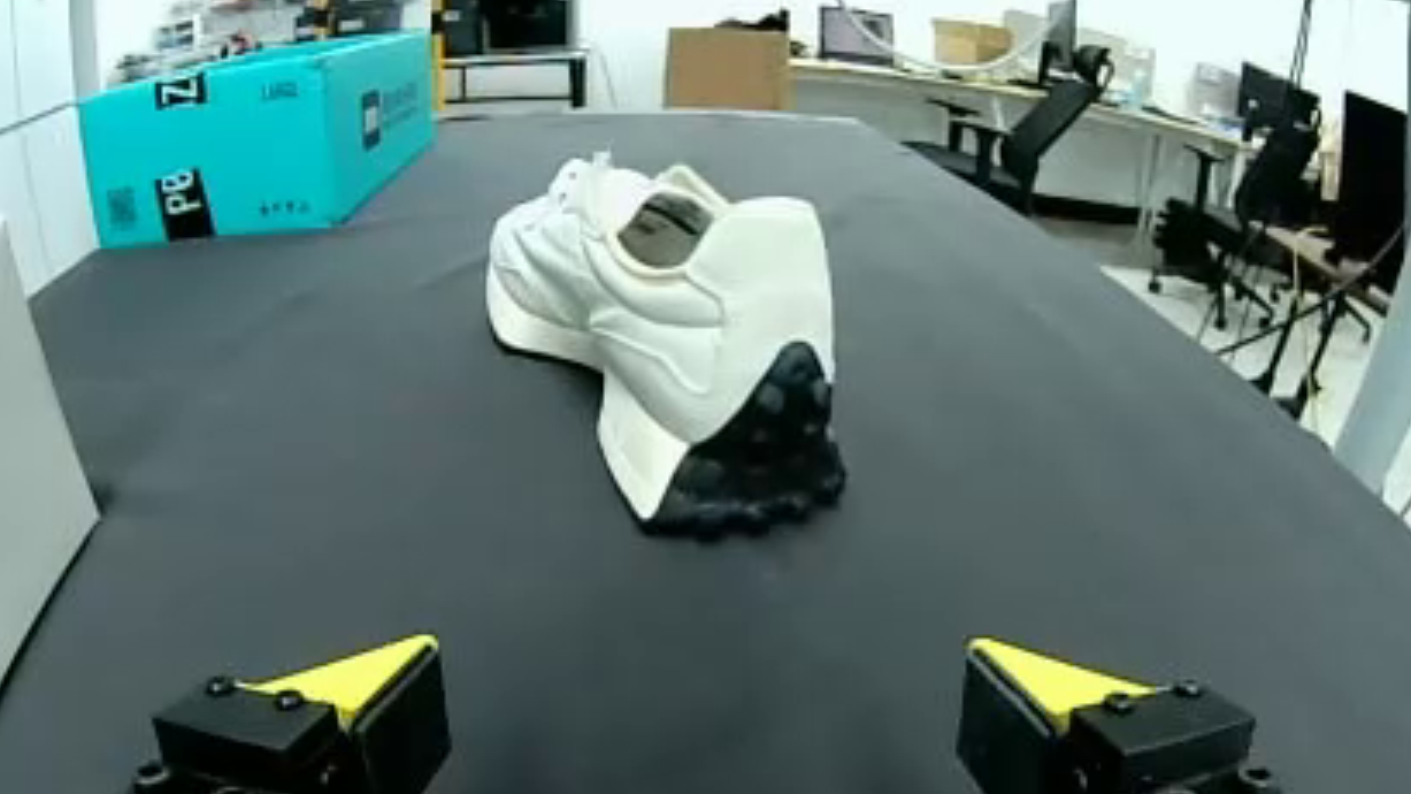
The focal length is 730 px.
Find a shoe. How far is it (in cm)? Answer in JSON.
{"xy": [650, 281], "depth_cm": 26.1}
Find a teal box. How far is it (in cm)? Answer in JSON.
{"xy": [281, 136], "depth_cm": 52.6}
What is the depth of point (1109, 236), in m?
3.603
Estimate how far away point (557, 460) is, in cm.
30.8
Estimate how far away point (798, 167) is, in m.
0.829
